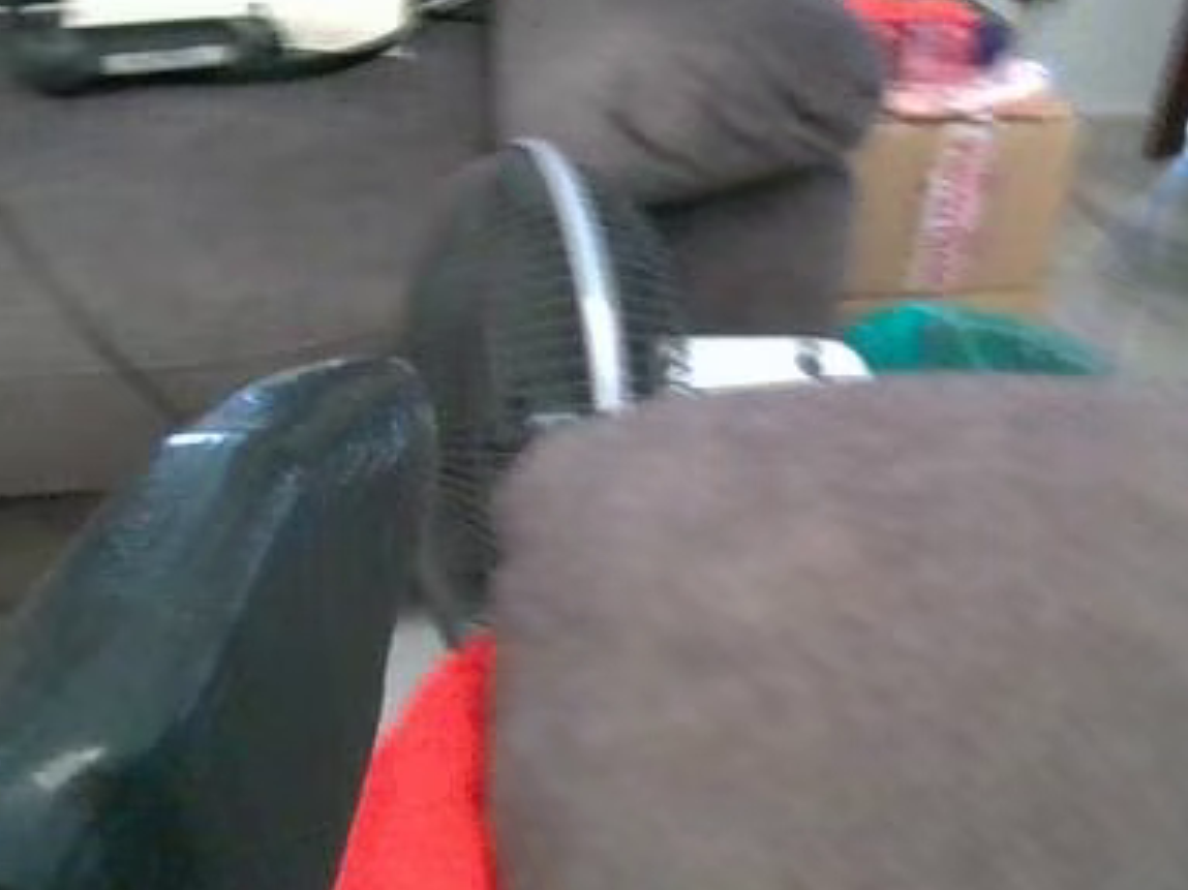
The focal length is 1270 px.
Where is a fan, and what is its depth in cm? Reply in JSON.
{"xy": [547, 320], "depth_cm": 64.4}
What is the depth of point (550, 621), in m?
0.445
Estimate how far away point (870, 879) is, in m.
0.391
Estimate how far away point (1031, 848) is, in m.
0.397
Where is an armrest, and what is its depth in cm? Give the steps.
Position in the image: (677, 41)
Opposite edges: (496, 89), (839, 3)
Span in the image = √((839 - 496)² + (89 - 3)²) = 354 px
Actual span ≈ 26.3 cm
Depth = focal length × actual span / span in the image = 1270 × 26.3 / 354 = 94.4 cm
